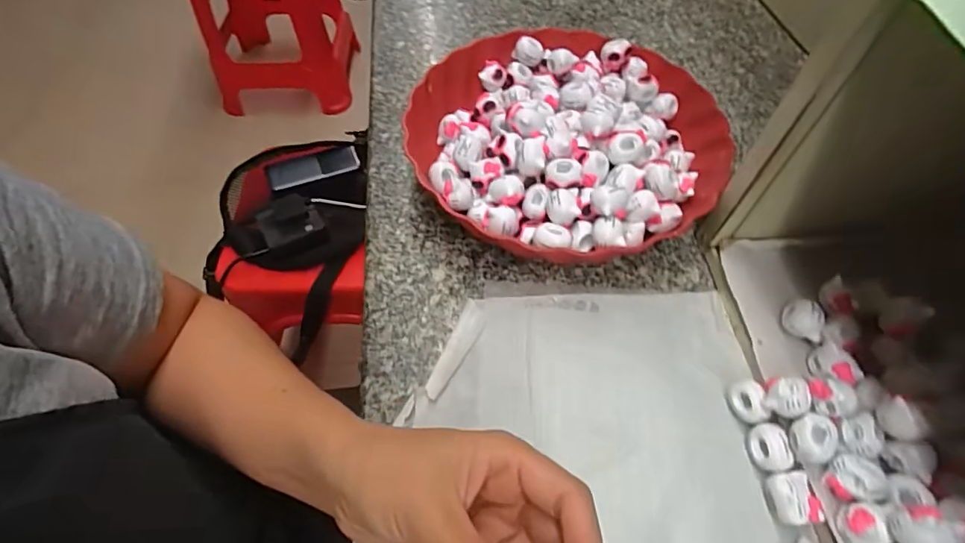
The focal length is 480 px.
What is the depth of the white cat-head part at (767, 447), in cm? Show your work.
Edge pixels: (770, 422), (770, 473)
Actual span ≈ 2.8 cm
Apparent span = 473 - 422 = 51 px
Distance = focal length · actual span / apparent span = 480 · 2.8 / 51 = 26.4 cm
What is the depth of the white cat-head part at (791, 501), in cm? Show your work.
Edge pixels: (782, 472), (804, 526)
Actual span ≈ 3.1 cm
Apparent span = √((804 - 782)² + (526 - 472)²) = 58 px
Distance = focal length · actual span / apparent span = 480 · 3.1 / 58 = 25.7 cm
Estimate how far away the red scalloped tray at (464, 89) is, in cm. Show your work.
Edge pixels: (404, 148), (735, 148)
Actual span ≈ 26.0 cm
Apparent span = 735 - 404 = 331 px
Distance = focal length · actual span / apparent span = 480 · 26.0 / 331 = 37.7 cm
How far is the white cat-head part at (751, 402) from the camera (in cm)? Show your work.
Edge pixels: (741, 380), (754, 424)
Actual span ≈ 2.7 cm
Apparent span = √((754 - 741)² + (424 - 380)²) = 46 px
Distance = focal length · actual span / apparent span = 480 · 2.7 / 46 = 28.2 cm
